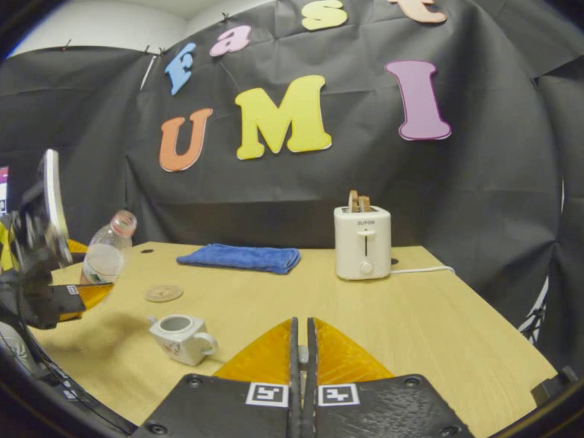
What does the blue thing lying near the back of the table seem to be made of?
It seems to be made of soft fabric, like a towel.
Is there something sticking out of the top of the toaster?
Yes, what look like slices of bread are poking out of its top.
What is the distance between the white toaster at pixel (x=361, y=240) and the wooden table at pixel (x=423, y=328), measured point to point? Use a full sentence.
Measured point to point, the white toaster at pixel (x=361, y=240) and the wooden table at pixel (x=423, y=328) are 0.246 metres apart.
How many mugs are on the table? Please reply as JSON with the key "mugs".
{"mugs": 1}
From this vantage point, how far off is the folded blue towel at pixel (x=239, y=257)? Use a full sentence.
The camera is separated from the folded blue towel at pixel (x=239, y=257) by 0.650 metres.
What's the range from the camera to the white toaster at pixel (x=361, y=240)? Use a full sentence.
The white toaster at pixel (x=361, y=240) is at a depth of 0.473 metres.
